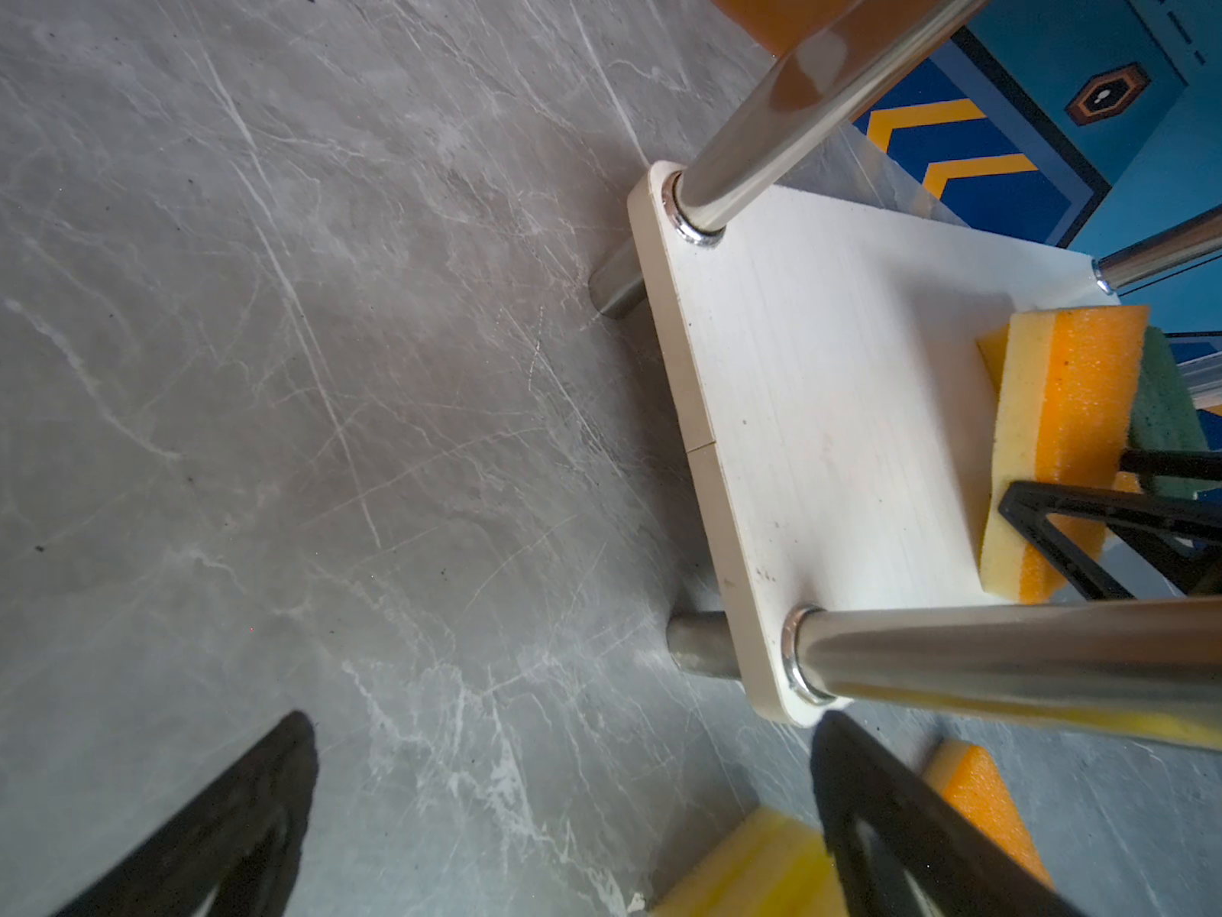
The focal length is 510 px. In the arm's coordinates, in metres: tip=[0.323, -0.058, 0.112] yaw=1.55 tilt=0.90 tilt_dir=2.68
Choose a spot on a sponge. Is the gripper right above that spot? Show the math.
Sponge: at (1071, 367)
Where the gripper would land: (433, 691)
Offset right in the picture ~ 0.246 m
Offset up in the picture ~ 0.122 m
Picture right, in the arm's axes = (cos(yaw), sin(yaw)) = (cos(1.55), sin(1.55)) = (0.021, 1.000)
Picture up, in the arm's axes = (-sin(yaw), cos(yaw)) = (-1.000, 0.021)
Move = offset right * picture right + offset up * picture up = 0.246 * (0.021, 1.000) + 0.122 * (-1.000, 0.021) = (-0.117, 0.249) m
Target = tip + move = (0.323, -0.058) + (-0.117, 0.249) = (0.206, 0.191) m
Length of the move = sqrt((-0.117)**2 + 0.249**2) = 0.275 m
Lined up (within 0.02 m)? 0.275 >= 0.02, so no
